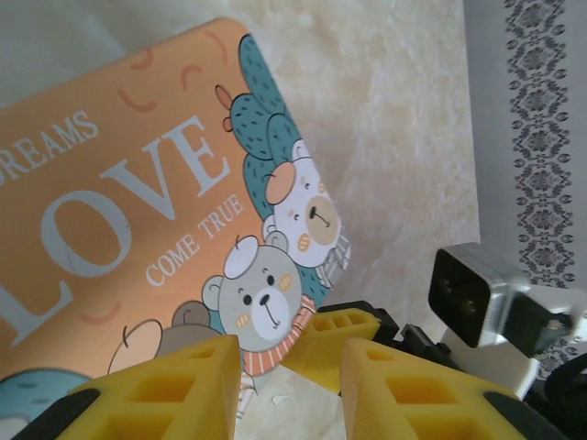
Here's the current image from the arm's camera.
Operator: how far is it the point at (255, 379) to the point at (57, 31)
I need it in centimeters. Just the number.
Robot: 17.6
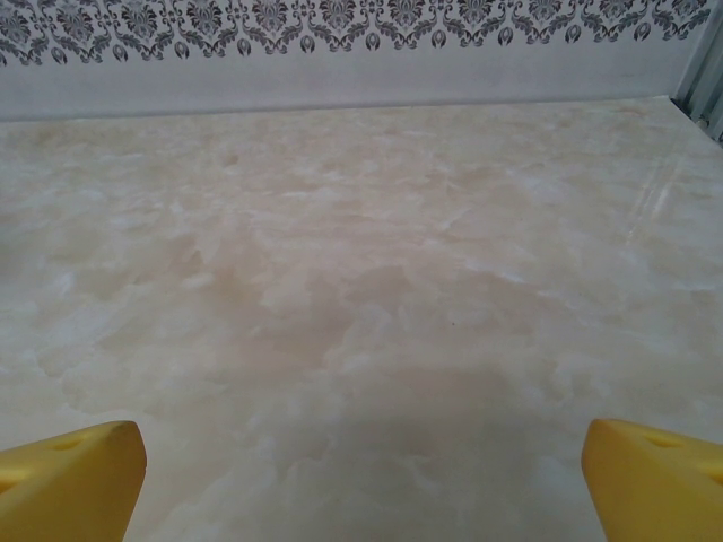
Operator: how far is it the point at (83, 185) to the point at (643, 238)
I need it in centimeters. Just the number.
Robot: 38.6
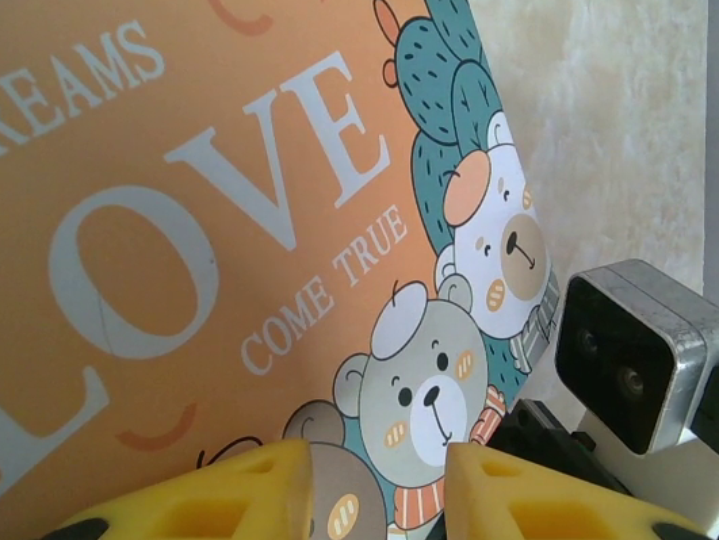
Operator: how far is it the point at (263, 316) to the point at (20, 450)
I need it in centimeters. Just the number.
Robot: 3.9
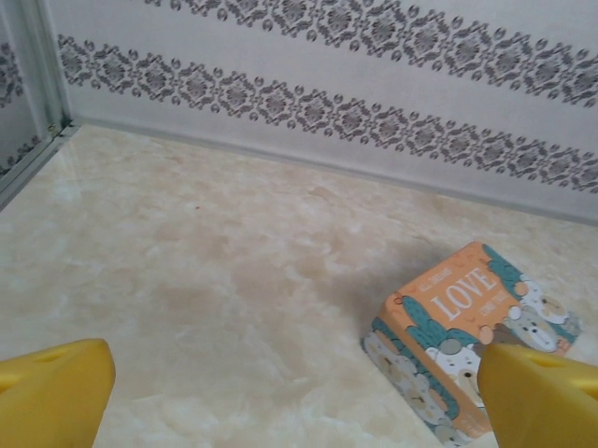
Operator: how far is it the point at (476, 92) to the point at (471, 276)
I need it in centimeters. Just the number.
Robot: 30.6
